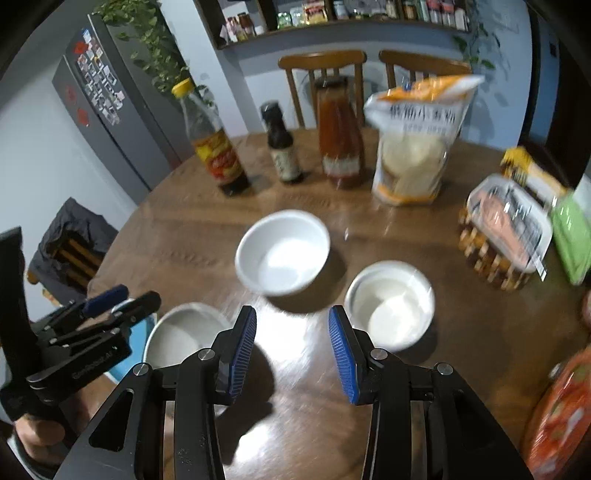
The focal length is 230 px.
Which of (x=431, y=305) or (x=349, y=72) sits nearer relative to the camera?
(x=431, y=305)

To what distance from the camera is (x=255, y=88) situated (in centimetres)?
117.7

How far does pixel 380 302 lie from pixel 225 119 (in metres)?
1.484

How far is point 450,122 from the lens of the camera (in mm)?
209

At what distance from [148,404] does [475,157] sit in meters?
0.608

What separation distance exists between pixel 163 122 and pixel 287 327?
4.281 ft

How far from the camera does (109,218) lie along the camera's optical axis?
1483 millimetres

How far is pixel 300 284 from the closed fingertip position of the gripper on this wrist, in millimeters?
118

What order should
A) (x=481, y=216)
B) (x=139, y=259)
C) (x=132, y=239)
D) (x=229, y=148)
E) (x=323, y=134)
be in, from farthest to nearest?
(x=132, y=239)
(x=139, y=259)
(x=229, y=148)
(x=323, y=134)
(x=481, y=216)

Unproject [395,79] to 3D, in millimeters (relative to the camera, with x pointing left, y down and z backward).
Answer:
(-461, -783, -735)

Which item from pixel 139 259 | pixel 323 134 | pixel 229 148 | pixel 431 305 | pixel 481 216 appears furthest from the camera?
pixel 139 259

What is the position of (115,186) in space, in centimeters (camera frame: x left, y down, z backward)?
(153.0, -56.8, -146.2)

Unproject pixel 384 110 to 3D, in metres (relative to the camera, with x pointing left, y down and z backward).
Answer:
(-0.117, -0.184, -0.235)

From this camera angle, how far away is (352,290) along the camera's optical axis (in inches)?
8.30

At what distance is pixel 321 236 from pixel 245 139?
1.534 ft

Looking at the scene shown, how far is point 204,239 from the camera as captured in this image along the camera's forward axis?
1.288 feet

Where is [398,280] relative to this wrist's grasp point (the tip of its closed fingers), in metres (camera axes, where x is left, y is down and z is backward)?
(-0.106, -0.008, -0.086)

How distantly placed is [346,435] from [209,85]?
158.6 cm

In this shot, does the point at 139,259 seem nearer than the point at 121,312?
No

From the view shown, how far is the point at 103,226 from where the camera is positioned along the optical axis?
2.692 ft

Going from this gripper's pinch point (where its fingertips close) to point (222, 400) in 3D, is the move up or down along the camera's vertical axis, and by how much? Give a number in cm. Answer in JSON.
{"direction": "down", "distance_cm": 1.7}

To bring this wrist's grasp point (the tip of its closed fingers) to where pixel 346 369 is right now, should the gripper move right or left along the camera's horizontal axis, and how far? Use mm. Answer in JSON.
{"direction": "right", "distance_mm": 20}

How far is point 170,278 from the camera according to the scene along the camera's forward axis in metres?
0.361

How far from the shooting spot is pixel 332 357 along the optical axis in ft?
0.772

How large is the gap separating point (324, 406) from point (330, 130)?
0.356 m

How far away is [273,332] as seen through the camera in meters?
0.269

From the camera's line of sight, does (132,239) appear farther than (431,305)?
Yes
